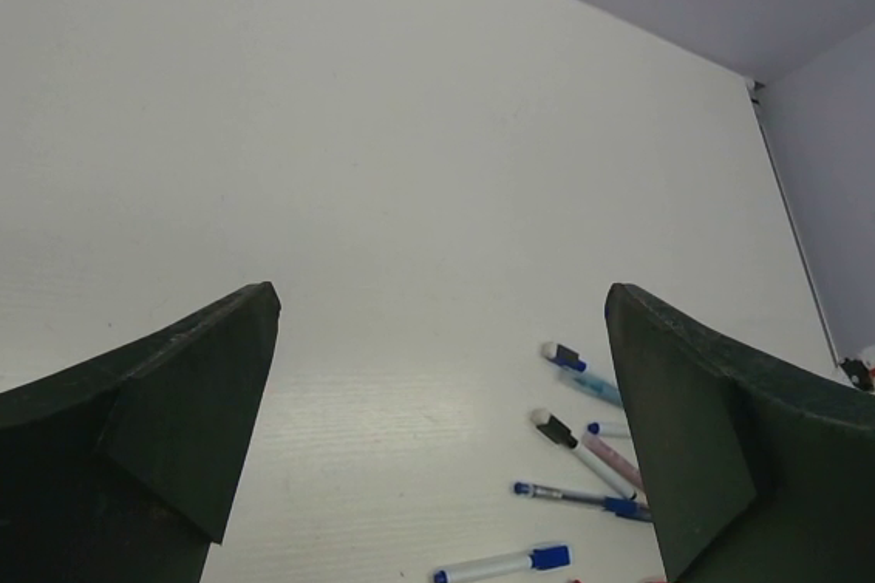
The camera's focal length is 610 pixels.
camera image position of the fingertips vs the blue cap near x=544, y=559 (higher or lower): Higher.
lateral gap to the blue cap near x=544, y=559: Right: 6.1 cm.
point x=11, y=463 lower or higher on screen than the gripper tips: Lower.
